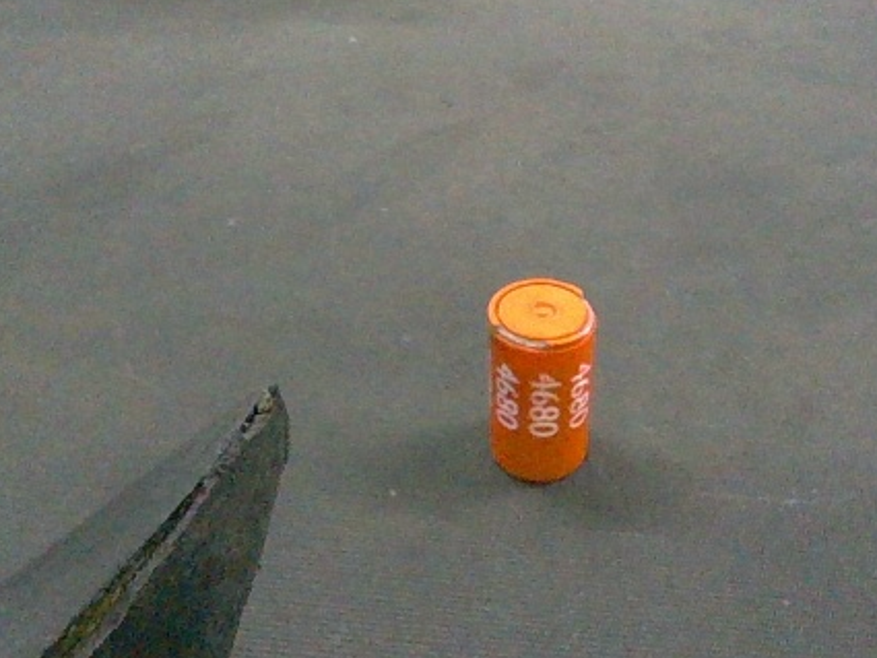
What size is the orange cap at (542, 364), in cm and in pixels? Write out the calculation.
True size ≈ 9.1 cm
Edge pixels: (542, 279), (542, 483)
Size in the image = 483 - 279 = 204 px
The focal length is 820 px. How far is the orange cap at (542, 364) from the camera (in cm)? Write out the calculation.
Depth = focal length · true size / size in the image = 820 · 9.1 / 204 = 36.6 cm
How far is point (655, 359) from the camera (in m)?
0.441
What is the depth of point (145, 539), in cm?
7.2
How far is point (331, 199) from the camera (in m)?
0.597
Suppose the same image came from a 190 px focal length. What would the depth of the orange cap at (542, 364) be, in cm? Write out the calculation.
Depth = focal length · true size / size in the image = 190 · 9.1 / 204 = 8.5 cm
